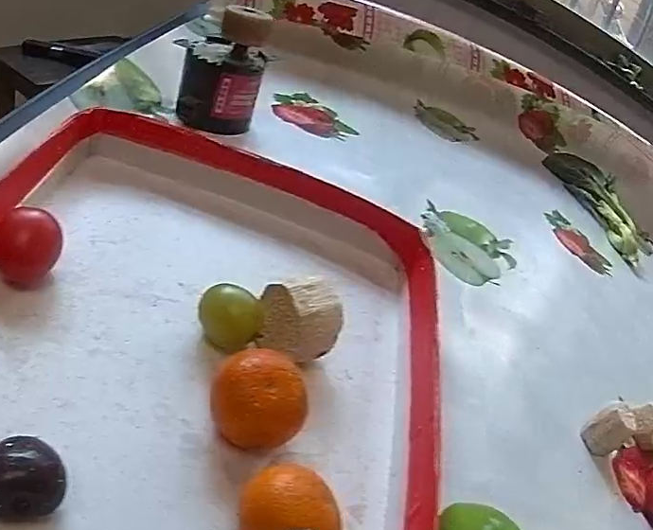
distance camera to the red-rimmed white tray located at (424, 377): 25.5cm
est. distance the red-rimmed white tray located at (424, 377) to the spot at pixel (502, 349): 9.8cm
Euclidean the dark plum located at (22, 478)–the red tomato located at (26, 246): 10.8cm
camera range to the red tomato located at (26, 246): 21.4cm
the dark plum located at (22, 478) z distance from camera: 14.0cm
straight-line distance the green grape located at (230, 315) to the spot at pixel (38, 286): 8.4cm
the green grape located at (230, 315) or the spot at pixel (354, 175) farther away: The spot at pixel (354, 175)
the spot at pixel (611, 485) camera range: 28.6cm
